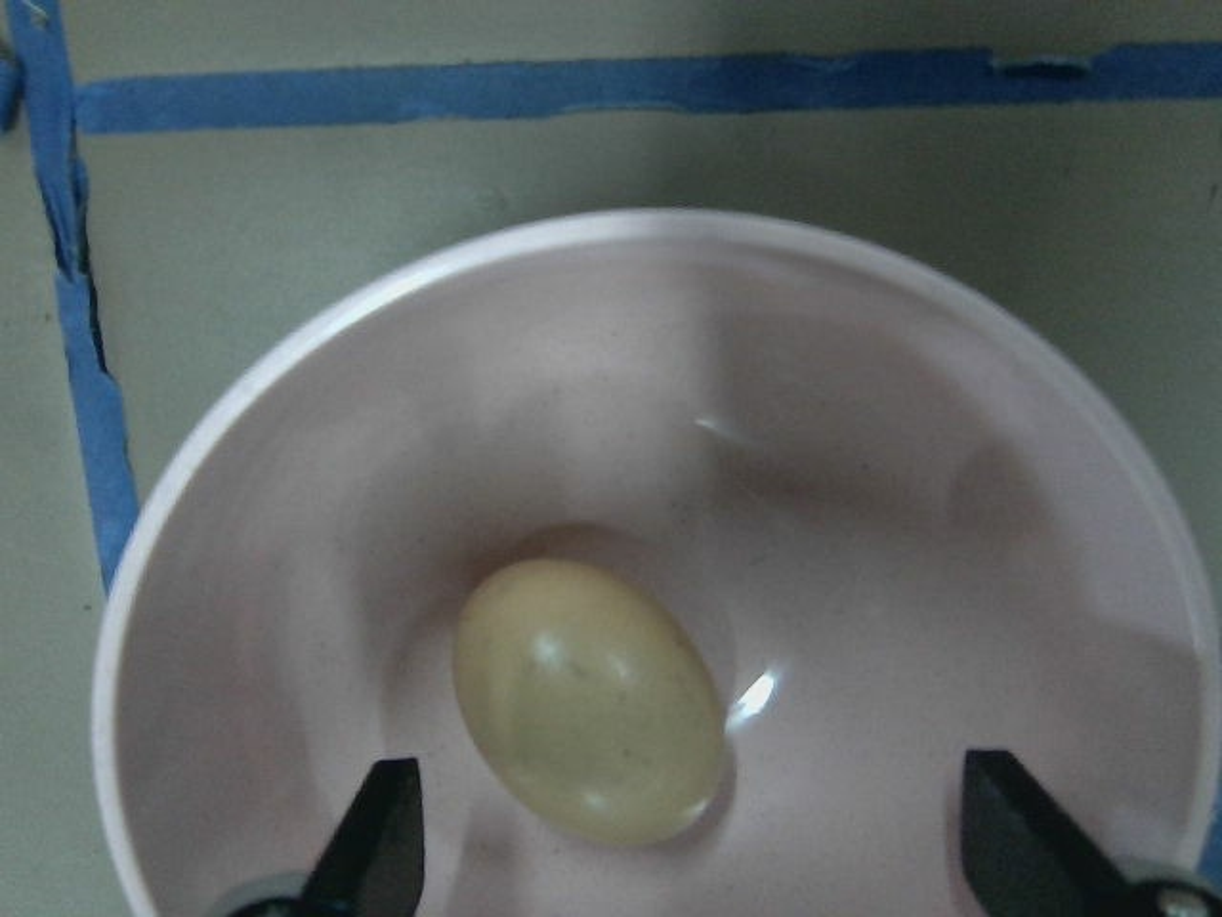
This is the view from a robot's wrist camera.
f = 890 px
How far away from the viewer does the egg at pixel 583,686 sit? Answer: Somewhere near 0.152 m.
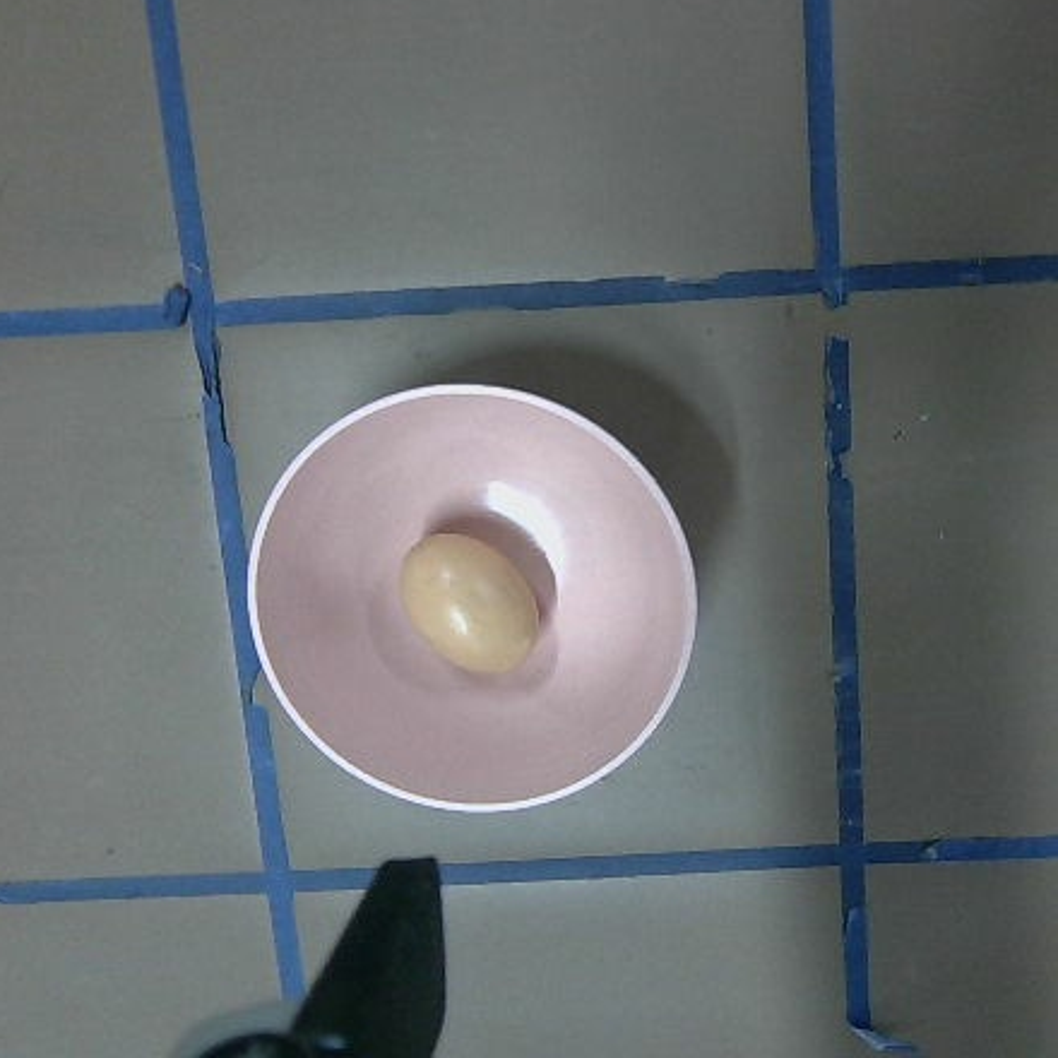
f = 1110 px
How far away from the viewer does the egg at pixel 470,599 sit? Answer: Somewhere near 0.406 m.
